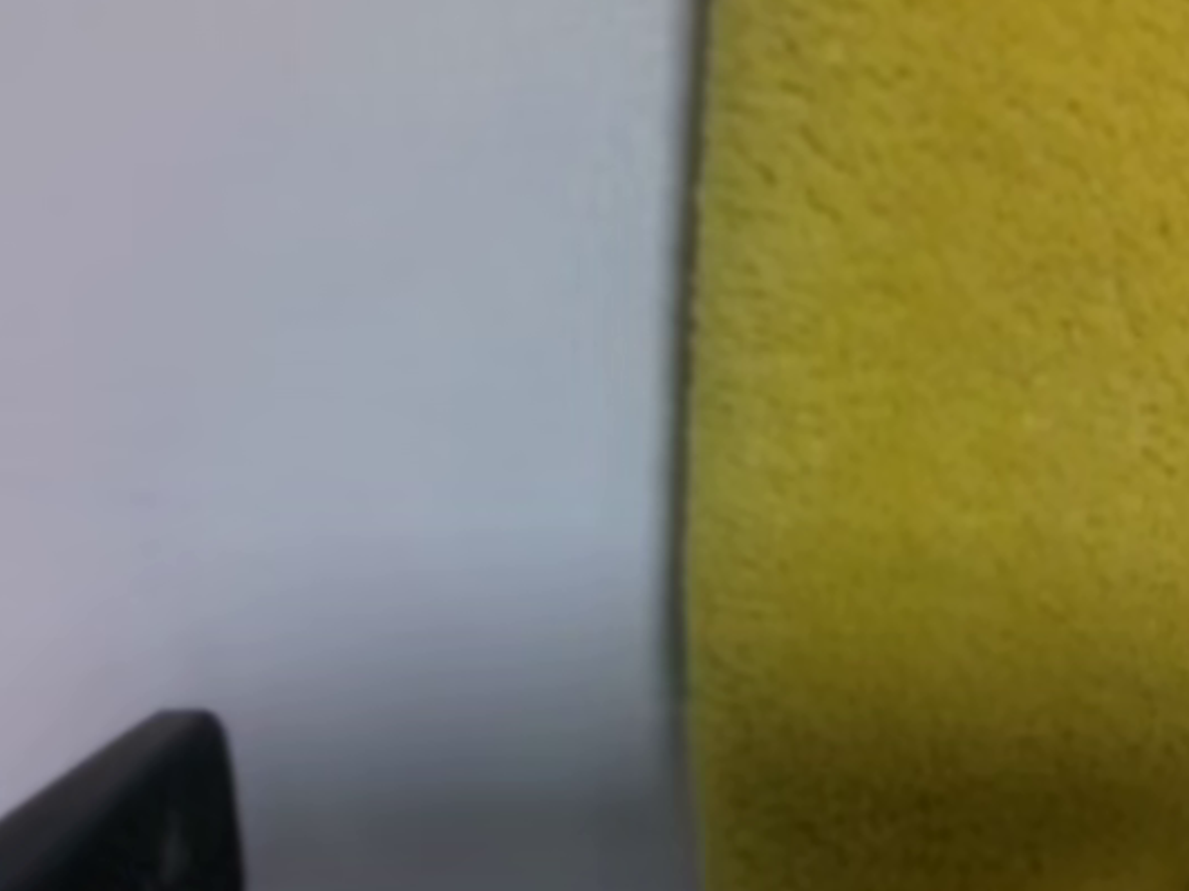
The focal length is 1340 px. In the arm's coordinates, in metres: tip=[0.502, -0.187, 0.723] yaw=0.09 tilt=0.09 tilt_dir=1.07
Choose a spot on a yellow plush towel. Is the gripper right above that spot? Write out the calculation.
Yellow plush towel: at (1055, 406)
Going straight down, the gripper lands at: (746, 762)
Gap right in the picture ≈ 0.026 m
Gap up in the picture ≈ 0.034 m
Picture right, in the arm's axes = (cos(yaw), sin(yaw)) = (cos(0.09), sin(0.09)) = (0.996, 0.090)
Picture up, in the arm's axes = (-sin(yaw), cos(yaw)) = (-0.090, 0.996)
Move = gap right × picture right + gap up × picture up = 0.026 × (0.996, 0.090) + 0.034 × (-0.090, 0.996) = (0.023, 0.036) m
Goal = tip + move = (0.502, -0.187) + (0.023, 0.036) = (0.525, -0.151) m
Distance to move = √(0.023² + 0.036²) = 0.043 m
Lined up (within 0.02 m)? 0.043 ≥ 0.02, so no
